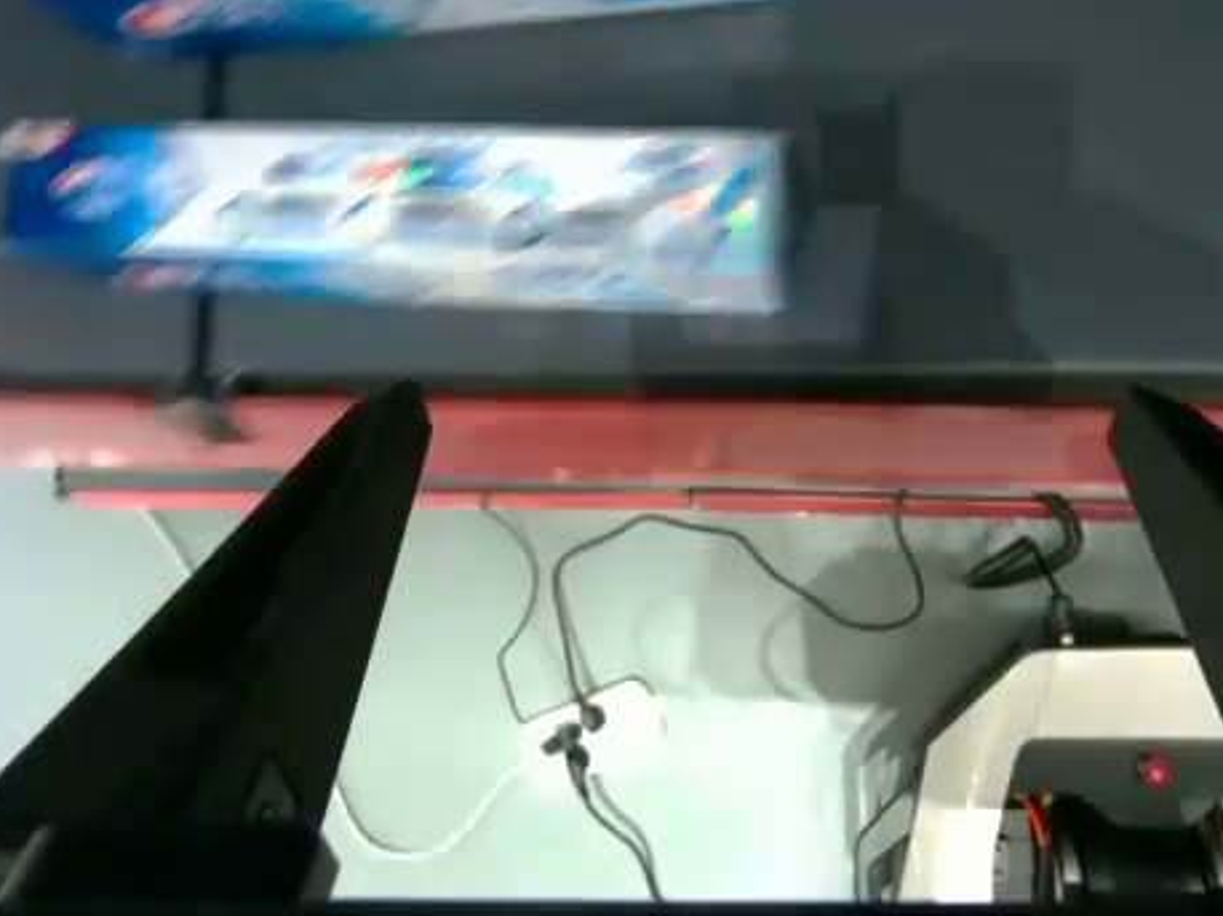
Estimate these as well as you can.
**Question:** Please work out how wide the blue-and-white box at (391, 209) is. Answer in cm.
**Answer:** About 4.5 centimetres.

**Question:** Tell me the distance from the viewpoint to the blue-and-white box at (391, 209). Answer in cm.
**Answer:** About 21.5 centimetres.

